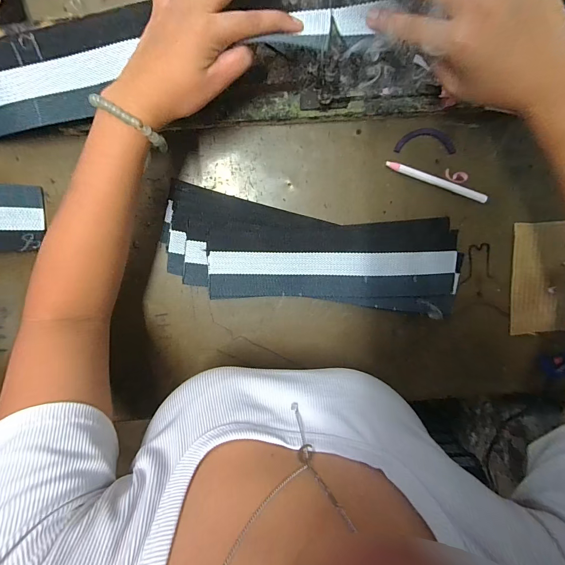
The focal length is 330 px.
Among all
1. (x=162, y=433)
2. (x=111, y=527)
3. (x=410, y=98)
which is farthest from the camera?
(x=410, y=98)

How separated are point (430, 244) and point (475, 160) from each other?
0.343 feet

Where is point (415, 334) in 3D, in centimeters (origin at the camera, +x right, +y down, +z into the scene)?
(16.3, 6.4, 39.8)

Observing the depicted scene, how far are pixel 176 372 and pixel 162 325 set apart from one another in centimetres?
6.1

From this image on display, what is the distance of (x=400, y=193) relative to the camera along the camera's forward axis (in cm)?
37.6

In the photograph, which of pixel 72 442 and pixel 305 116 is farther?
pixel 305 116

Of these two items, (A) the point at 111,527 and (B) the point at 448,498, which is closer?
(A) the point at 111,527

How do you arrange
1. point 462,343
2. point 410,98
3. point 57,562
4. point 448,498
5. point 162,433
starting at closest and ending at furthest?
point 57,562, point 448,498, point 162,433, point 410,98, point 462,343

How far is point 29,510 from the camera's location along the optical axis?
17.9 centimetres

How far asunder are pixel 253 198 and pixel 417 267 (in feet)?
0.665

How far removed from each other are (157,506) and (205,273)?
22.7 centimetres

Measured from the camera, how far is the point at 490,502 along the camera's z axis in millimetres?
205

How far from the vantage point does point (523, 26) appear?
0.225 meters

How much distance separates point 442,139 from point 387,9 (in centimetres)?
15.4

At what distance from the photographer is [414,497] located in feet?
0.688

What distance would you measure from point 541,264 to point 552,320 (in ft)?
0.229

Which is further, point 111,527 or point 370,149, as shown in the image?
point 370,149

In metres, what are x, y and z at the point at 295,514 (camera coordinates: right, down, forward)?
(0.008, 0.142, 0.199)

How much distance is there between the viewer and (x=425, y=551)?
185 mm

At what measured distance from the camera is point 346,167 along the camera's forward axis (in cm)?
37.2

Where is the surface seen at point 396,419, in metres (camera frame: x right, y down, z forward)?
(0.096, 0.115, 0.274)

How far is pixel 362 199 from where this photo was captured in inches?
14.85

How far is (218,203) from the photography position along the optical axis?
373mm
